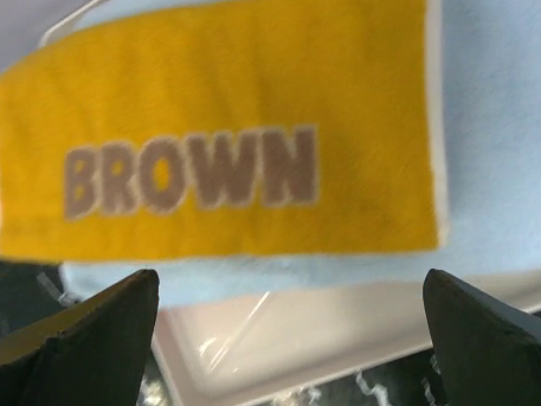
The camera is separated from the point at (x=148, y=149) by 24 centimetres.
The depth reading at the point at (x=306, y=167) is 22 centimetres.
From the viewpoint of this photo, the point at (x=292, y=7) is 22 centimetres away.
